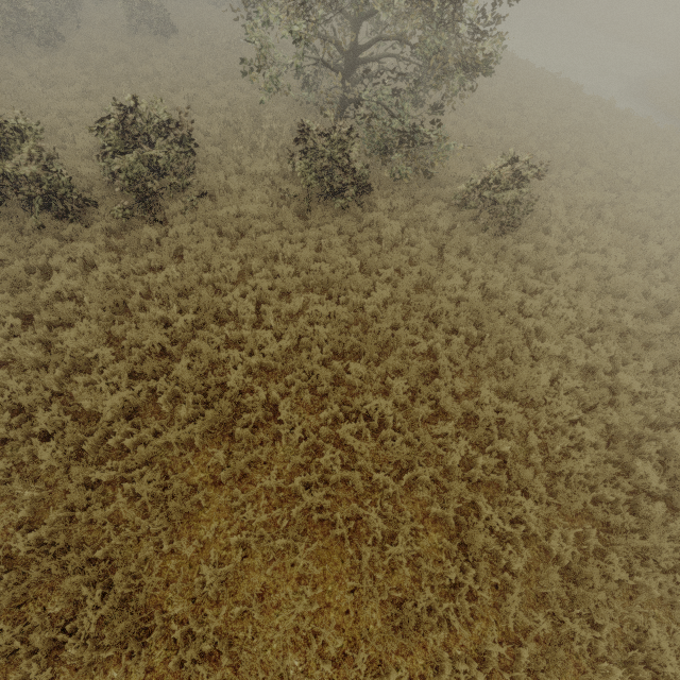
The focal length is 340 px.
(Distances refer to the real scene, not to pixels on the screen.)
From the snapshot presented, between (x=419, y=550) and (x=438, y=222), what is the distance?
992 cm

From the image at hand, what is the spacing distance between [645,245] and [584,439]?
377 inches

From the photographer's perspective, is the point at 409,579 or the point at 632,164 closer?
the point at 409,579

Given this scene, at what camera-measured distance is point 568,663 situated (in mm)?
5102

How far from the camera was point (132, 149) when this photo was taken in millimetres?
9172

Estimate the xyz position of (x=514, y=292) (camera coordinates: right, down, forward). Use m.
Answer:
(5.03, -1.36, 9.79)

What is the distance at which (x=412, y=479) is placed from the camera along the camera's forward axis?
6.78 meters

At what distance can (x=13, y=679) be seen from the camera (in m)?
4.38

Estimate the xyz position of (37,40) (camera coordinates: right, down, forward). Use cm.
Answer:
(-1563, -1546, 1758)

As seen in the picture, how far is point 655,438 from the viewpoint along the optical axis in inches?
305

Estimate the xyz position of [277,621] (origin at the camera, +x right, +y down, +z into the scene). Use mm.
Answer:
(-963, 4356, 5270)

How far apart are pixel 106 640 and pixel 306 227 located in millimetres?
10227

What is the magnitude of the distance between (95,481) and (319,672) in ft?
15.9

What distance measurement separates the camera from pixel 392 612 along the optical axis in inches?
212

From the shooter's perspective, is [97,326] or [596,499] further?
[97,326]

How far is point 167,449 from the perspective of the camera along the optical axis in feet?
21.7

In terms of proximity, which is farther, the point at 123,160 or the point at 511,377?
the point at 123,160

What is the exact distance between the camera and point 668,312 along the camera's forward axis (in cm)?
1072

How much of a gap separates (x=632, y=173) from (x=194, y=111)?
20387 mm

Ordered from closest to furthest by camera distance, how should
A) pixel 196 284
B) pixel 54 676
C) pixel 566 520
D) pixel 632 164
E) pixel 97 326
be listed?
1. pixel 54 676
2. pixel 566 520
3. pixel 97 326
4. pixel 196 284
5. pixel 632 164

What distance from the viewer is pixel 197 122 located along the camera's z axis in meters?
14.5

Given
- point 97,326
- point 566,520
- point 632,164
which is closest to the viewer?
point 566,520
